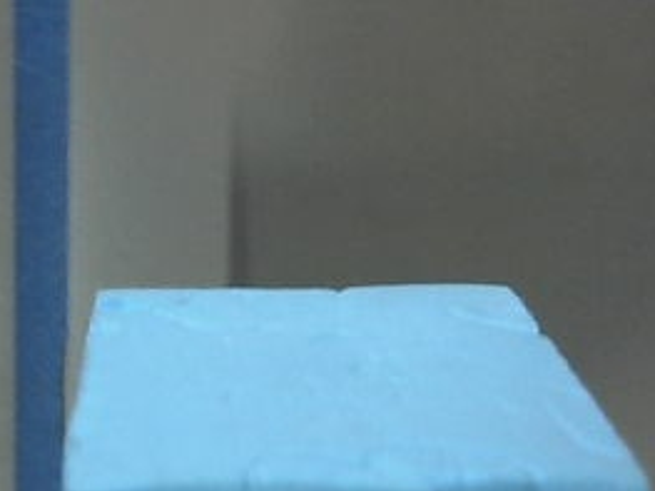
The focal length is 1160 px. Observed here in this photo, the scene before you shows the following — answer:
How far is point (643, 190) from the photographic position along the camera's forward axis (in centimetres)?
21.1

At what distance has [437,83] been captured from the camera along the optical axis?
0.20 meters

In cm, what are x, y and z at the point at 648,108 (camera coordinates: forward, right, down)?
(20.8, 5.6, -2.4)

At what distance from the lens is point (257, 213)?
20.9 centimetres

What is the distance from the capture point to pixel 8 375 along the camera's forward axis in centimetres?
21.4

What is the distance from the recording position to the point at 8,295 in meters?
0.21

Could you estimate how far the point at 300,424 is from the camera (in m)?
0.13

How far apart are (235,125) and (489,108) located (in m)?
0.04

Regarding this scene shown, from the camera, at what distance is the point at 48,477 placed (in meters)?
0.22

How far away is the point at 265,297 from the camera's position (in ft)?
0.54

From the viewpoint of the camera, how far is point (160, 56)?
20.1 cm

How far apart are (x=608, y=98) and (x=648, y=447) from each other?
66 millimetres

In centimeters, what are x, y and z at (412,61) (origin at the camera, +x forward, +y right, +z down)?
(20.4, 1.5, -3.2)

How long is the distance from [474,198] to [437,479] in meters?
0.10

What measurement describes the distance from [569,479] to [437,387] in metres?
0.02

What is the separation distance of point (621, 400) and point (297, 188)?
7.2 cm

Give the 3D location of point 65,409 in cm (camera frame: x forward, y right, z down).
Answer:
(21.6, -4.9, 3.1)

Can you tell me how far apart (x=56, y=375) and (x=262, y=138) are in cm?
5.9
